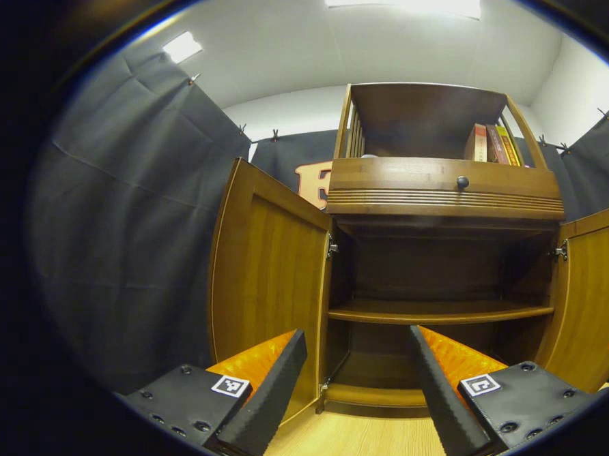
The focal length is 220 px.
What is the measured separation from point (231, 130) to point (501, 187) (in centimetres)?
129.1

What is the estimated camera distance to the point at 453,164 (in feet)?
1.219

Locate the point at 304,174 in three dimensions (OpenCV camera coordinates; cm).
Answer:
(-0.7, -32.1, 112.3)

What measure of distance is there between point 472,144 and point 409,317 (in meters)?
0.654

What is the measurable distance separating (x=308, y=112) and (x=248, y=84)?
98.0 centimetres

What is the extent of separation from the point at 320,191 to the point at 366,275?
1.786 feet

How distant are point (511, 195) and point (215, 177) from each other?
3.824 ft

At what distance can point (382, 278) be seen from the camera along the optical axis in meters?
0.677

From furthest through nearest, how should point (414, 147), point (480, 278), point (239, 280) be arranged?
point (414, 147), point (480, 278), point (239, 280)

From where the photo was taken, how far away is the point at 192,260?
85.9cm

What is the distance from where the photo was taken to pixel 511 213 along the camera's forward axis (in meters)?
0.290

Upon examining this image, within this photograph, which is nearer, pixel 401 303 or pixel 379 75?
pixel 401 303

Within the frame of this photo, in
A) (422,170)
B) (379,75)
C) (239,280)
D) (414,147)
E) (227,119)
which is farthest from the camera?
(379,75)

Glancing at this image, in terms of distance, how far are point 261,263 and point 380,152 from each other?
85.6 cm

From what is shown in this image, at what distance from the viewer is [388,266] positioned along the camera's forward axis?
0.676 meters

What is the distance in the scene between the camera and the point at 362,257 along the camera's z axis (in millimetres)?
706

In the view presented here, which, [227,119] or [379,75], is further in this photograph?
[379,75]

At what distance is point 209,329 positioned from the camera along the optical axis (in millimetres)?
177

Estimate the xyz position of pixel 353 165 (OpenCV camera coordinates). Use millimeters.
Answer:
(105, -161, 468)

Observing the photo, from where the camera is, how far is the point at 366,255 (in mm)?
703

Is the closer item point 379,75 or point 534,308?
point 534,308

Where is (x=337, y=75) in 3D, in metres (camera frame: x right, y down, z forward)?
(0.227, -1.884, 1.813)

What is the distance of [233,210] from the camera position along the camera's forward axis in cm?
21.4
